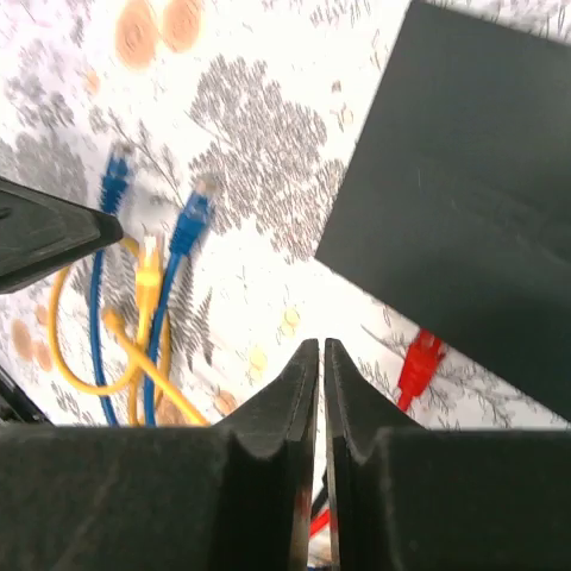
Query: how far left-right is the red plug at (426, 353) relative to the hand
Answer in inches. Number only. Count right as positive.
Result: +1.6
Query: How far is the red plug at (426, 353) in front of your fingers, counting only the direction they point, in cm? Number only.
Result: 1.6
